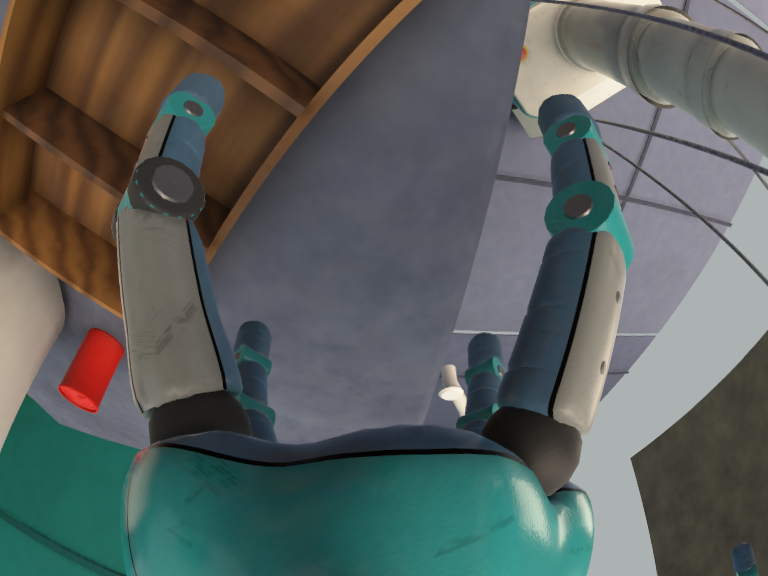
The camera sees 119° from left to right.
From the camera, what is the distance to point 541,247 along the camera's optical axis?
4.169 feet

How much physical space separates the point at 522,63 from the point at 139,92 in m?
0.738

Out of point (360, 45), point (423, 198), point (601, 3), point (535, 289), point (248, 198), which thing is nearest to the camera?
point (535, 289)

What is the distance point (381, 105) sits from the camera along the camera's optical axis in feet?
0.655

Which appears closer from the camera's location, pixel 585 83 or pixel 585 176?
pixel 585 176

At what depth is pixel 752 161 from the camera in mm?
904

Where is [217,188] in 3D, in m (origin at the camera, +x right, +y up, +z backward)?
(-0.116, 0.069, -0.233)

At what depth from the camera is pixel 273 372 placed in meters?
0.393

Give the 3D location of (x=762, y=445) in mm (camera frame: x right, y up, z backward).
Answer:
(2826, -1176, -1515)

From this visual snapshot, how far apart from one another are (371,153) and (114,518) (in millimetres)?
2882

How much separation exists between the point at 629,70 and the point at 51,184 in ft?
2.380

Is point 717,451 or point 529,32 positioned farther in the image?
point 717,451

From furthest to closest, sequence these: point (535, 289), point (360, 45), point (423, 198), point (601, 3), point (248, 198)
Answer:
point (601, 3)
point (423, 198)
point (248, 198)
point (360, 45)
point (535, 289)

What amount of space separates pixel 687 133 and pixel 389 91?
1.334 meters

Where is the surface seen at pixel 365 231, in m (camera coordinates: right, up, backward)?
(-0.013, 0.041, -0.263)

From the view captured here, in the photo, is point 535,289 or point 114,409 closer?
point 535,289

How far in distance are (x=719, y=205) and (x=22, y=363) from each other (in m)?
2.003

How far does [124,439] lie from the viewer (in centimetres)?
62.9

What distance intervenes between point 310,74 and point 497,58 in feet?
0.352

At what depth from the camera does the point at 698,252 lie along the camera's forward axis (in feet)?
4.079

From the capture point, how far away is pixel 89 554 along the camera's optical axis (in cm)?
144.6

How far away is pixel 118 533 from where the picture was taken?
1.626 meters

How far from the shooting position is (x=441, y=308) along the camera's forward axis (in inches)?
12.48
